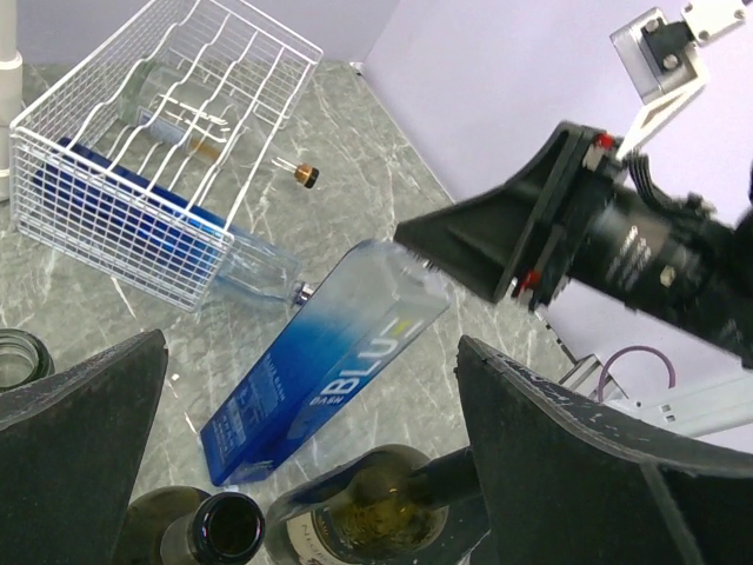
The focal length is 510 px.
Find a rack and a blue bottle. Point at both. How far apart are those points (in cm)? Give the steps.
Rack: at (114, 194), depth: about 44.2 cm
Blue bottle: at (378, 300), depth: about 33.0 cm
Gap in the image plane: about 23.7 cm
Depth gap = 44.2 - 33.0 = 11.2 cm
Total distance = sqrt(gap in the image plane^2 + depth gap^2) = sqrt(23.7^2 + 11.2^2) = 26.2 cm
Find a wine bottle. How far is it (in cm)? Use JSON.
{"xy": [364, 514], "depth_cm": 34.2}
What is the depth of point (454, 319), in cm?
75.3
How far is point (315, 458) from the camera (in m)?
0.542
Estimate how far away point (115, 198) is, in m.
0.445
